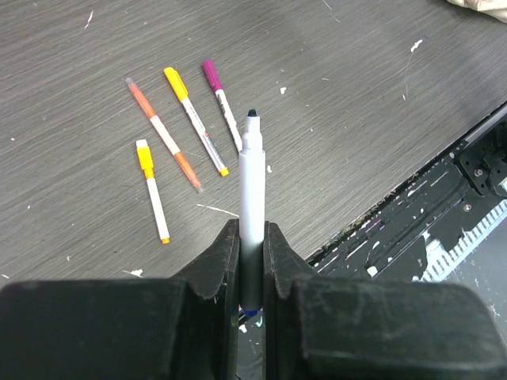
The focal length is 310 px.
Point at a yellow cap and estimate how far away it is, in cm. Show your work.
Pixel: (173, 77)
Opposite edges: (168, 67), (185, 99)
Apparent size = √((185 - 168)² + (99 - 67)²) = 36 px
Real size ≈ 4.2 cm
Distance from the camera = focal length · real size / apparent size = 310 · 4.2 / 36 = 36.2 cm
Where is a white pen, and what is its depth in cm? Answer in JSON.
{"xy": [252, 156], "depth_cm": 10.1}
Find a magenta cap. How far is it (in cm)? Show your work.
Pixel: (211, 75)
Opposite edges: (206, 60), (218, 89)
Apparent size = √((218 - 206)² + (89 - 60)²) = 31 px
Real size ≈ 3.8 cm
Distance from the camera = focal length · real size / apparent size = 310 · 3.8 / 31 = 38.0 cm
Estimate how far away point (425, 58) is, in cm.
46.4
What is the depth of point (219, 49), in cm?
38.5
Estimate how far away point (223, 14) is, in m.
0.393
